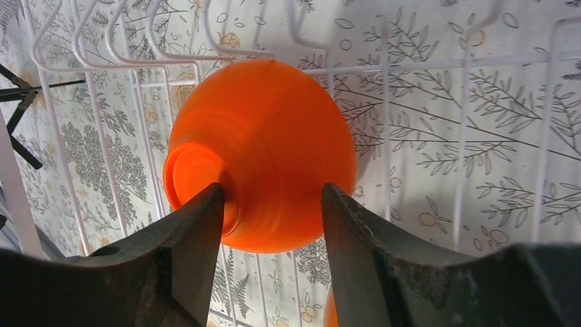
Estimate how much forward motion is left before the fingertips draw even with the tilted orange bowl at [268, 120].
2.0 centimeters
